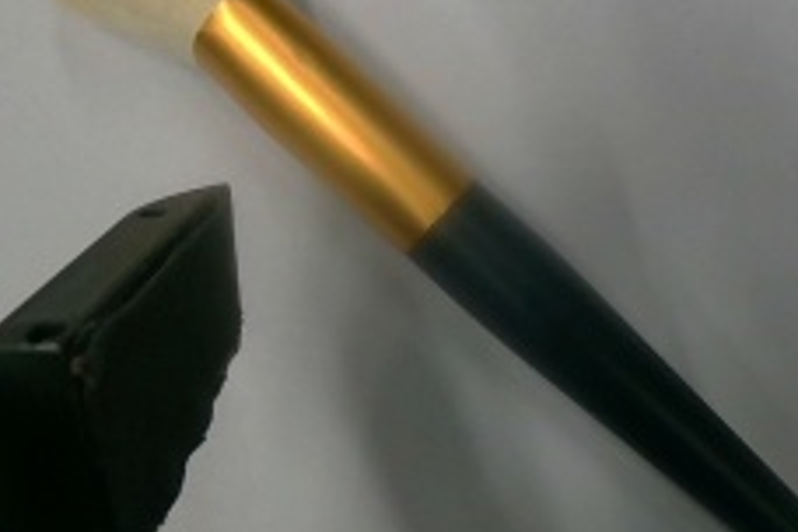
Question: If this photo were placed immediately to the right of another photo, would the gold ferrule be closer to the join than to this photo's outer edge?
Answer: Yes

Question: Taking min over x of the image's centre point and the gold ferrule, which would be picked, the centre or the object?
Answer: The object

